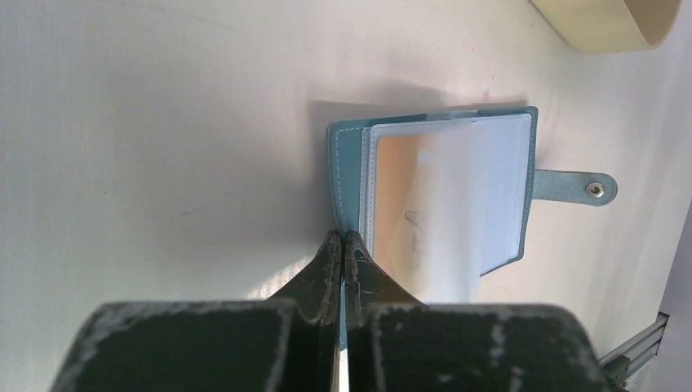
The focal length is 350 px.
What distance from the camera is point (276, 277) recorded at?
0.142 meters

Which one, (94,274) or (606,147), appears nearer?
(94,274)

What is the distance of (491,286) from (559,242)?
0.096m

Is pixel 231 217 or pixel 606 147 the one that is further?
pixel 606 147

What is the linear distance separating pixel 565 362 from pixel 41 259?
0.125 metres

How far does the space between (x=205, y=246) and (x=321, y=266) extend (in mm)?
47

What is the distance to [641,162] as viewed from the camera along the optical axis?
14.71 inches

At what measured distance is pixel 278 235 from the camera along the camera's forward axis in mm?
139

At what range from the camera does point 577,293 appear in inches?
13.49

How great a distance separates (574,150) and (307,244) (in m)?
0.242

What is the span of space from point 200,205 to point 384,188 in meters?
0.078

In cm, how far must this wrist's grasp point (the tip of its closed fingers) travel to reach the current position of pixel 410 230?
4.1

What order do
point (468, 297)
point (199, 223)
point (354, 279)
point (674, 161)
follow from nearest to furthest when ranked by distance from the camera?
point (354, 279), point (199, 223), point (468, 297), point (674, 161)

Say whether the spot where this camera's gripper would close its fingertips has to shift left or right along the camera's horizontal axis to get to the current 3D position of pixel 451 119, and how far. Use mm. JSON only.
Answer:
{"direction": "right", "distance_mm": 53}

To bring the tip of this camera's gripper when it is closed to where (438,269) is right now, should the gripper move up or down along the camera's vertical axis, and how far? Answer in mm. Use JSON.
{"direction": "down", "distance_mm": 22}

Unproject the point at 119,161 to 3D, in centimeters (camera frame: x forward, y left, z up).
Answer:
(10.3, 6.8, 1.1)

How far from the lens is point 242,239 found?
0.429 ft

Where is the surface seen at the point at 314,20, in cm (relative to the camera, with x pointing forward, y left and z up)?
(13.0, 1.2, 6.6)

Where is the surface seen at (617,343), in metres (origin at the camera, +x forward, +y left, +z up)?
(0.466, -0.362, -0.196)

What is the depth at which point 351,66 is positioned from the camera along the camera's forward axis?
0.468 ft

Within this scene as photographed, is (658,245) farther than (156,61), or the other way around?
(658,245)

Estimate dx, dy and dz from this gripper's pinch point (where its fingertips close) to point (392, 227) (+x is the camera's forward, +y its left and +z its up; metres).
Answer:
(0.017, -0.023, 0.004)

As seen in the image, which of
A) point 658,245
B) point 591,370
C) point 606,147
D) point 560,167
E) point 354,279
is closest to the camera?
point 591,370

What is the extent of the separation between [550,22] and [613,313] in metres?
0.390

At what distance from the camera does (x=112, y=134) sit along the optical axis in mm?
101

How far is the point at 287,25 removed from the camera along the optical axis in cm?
12.4

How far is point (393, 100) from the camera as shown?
0.159m
